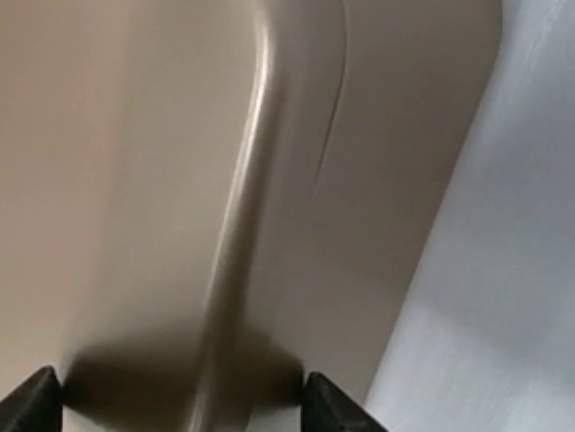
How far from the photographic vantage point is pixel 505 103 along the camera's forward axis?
0.150 meters

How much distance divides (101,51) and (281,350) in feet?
0.185

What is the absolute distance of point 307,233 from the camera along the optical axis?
0.124 m

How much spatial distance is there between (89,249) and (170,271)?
0.019 metres

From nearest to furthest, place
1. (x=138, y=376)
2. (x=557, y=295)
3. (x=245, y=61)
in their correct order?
1. (x=245, y=61)
2. (x=138, y=376)
3. (x=557, y=295)

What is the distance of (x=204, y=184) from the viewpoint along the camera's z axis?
113 millimetres

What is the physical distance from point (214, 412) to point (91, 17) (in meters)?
0.064

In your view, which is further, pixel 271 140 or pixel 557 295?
pixel 557 295

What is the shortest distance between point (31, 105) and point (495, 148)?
8.4 cm

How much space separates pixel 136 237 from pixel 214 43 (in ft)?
0.109

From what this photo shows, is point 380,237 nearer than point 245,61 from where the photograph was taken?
No

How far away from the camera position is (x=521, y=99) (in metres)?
0.148

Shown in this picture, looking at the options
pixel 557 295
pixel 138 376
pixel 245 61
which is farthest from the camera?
pixel 557 295

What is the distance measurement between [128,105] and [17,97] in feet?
0.091

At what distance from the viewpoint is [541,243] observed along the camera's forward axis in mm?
151

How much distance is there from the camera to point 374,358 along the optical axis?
170 mm

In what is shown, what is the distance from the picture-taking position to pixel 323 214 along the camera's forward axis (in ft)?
0.412

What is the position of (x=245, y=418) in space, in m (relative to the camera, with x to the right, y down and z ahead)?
(-0.007, 0.035, 0.133)

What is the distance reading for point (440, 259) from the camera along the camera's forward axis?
0.534ft

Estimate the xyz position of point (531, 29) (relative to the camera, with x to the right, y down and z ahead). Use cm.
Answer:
(4.1, -3.2, 14.5)

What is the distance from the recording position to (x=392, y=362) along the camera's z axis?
174 millimetres

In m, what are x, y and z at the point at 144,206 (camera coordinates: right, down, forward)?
(-0.022, -0.001, 0.121)

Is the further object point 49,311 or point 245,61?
point 49,311
